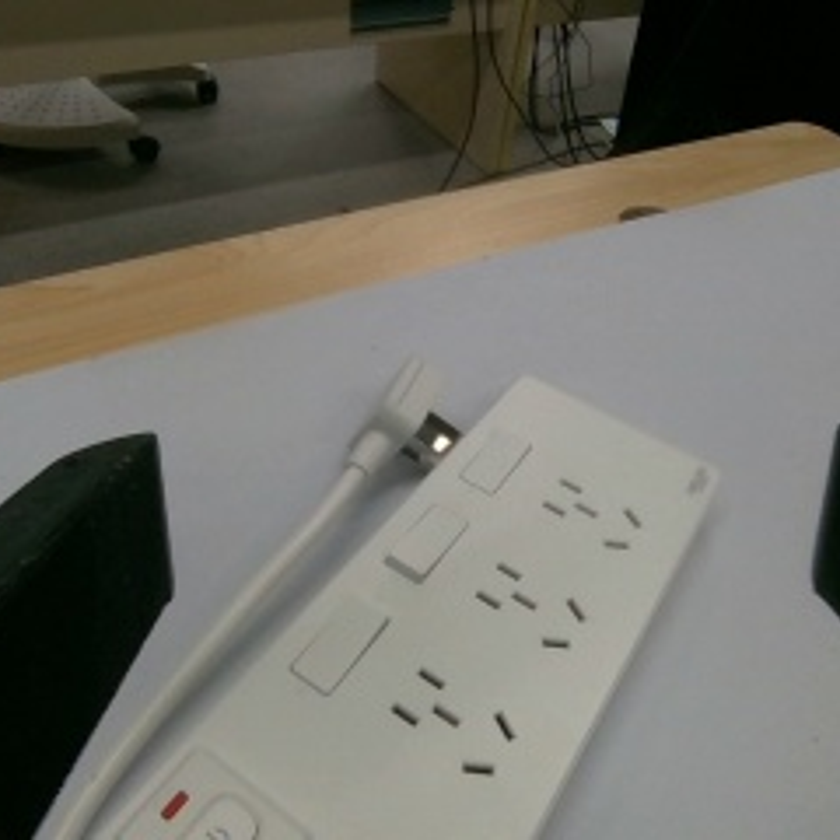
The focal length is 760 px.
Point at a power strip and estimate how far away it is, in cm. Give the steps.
Position in the image: (400, 726)
Opposite edges: (334, 580), (558, 786)
Span in the image = √((558 − 334)² + (786 − 580)²) = 304 px
Physical span ≈ 8.4 cm
Depth = focal length × physical span ÷ span in the image = 760 × 8.4 ÷ 304 = 21.0 cm
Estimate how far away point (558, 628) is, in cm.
22.5
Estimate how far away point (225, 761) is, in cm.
19.1
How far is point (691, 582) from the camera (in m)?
0.27
